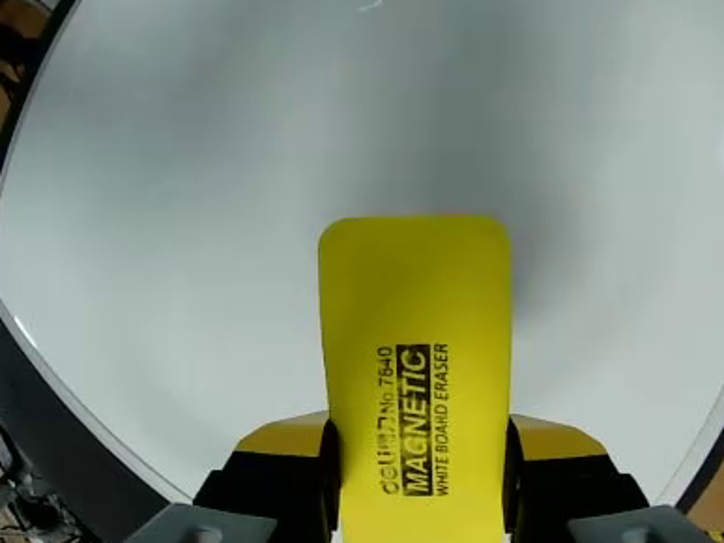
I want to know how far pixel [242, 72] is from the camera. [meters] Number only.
0.191
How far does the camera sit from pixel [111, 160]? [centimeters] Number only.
21.4
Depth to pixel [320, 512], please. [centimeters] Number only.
6.8
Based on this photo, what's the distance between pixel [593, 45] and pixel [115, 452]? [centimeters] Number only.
39.6
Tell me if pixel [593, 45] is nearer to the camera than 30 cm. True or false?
True.
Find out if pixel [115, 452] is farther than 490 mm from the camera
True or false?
False.
